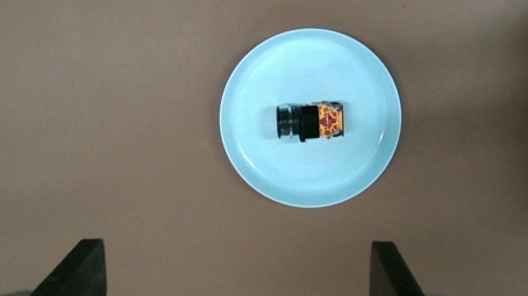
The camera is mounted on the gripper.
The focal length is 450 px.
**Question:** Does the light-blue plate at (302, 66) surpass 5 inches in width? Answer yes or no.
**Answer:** Yes.

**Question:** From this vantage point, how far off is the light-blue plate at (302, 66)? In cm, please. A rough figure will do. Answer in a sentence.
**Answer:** In this image, the depth of the light-blue plate at (302, 66) is roughly 47 centimetres.

